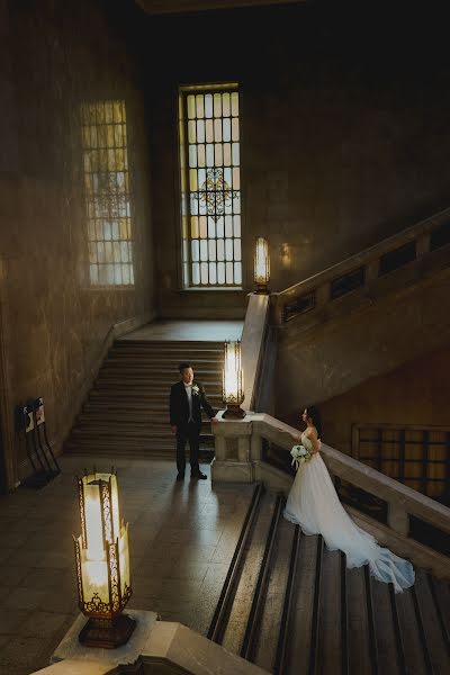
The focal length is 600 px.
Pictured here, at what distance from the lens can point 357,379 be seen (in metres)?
12.6

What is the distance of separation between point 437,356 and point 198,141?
8572mm

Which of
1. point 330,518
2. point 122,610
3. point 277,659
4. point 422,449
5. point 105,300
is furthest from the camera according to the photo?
point 422,449

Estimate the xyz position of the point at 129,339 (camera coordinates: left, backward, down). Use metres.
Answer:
(2.12, -13.30, 0.04)

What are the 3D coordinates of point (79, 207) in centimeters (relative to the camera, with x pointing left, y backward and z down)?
(282, -1156, -252)

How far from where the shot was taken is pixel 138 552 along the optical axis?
7.03 m

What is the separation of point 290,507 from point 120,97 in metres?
10.4

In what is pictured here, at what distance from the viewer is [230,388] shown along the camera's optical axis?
9031 millimetres

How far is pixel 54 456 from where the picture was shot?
32.9 feet

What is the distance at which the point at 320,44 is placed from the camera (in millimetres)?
15086

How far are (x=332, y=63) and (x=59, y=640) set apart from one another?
564 inches

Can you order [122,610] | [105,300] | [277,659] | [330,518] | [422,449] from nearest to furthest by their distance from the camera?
[122,610] < [277,659] < [330,518] < [105,300] < [422,449]

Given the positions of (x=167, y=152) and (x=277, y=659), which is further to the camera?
(x=167, y=152)

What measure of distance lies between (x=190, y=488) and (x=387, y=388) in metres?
7.87

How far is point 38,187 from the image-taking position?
9.92m

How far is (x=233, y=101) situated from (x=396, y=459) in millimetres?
10441

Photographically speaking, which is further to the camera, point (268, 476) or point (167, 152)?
point (167, 152)

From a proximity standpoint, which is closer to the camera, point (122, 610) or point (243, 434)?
point (122, 610)

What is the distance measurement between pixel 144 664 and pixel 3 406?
5.28m

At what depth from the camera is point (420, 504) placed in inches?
318

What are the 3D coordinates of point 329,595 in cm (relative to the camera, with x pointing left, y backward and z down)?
(-122, -697, 302)

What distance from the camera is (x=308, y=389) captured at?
12.7 m

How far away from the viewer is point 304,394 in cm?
1269
